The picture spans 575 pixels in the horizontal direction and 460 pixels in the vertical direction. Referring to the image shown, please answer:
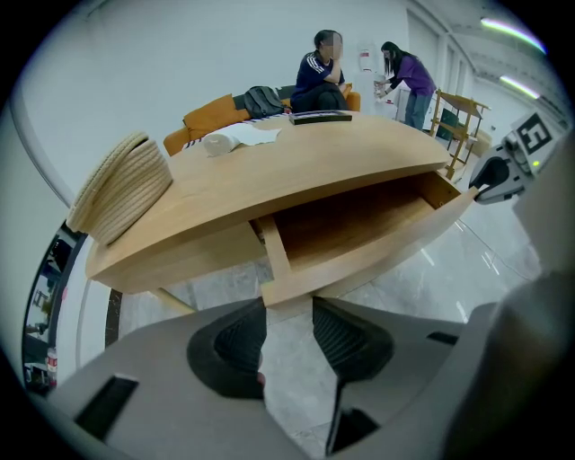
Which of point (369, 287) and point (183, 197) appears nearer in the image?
point (183, 197)

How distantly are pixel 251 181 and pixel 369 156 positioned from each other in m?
0.149

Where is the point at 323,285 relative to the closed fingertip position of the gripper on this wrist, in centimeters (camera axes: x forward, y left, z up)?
(-2.1, -1.7, 1.5)

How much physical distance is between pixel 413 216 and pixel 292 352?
1.651 ft

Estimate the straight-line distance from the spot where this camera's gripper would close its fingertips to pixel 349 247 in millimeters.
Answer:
88

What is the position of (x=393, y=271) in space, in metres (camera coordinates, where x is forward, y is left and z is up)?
(0.467, -0.436, -0.169)

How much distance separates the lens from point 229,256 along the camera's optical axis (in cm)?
20.1

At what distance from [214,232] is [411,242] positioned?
0.182m

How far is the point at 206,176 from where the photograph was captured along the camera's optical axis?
172 mm

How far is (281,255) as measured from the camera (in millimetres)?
116

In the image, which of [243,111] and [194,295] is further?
[243,111]

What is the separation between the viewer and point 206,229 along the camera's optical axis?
0.115 metres

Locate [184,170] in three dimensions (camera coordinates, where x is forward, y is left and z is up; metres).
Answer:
(0.219, 0.206, 0.122)

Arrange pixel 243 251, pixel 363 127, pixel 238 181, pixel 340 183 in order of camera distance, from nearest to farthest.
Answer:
1. pixel 340 183
2. pixel 238 181
3. pixel 243 251
4. pixel 363 127

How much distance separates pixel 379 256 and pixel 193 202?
191 mm

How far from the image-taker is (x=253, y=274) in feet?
1.832

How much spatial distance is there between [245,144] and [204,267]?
243 millimetres

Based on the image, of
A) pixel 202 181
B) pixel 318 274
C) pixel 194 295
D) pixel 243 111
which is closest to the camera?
pixel 318 274

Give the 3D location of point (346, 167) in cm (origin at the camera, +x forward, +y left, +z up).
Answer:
(13.1, -6.3, 6.9)

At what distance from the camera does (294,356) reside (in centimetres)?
35.2

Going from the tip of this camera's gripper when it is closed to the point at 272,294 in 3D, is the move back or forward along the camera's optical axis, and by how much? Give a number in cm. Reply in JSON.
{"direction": "back", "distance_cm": 2.1}

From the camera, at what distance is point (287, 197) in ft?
0.381

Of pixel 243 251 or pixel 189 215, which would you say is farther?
pixel 243 251

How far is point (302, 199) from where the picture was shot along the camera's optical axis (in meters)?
0.121

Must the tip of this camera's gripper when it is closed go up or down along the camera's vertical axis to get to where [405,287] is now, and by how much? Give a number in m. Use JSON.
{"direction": "down", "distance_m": 0.171}

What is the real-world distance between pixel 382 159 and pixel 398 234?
103 millimetres

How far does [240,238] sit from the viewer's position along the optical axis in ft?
0.584
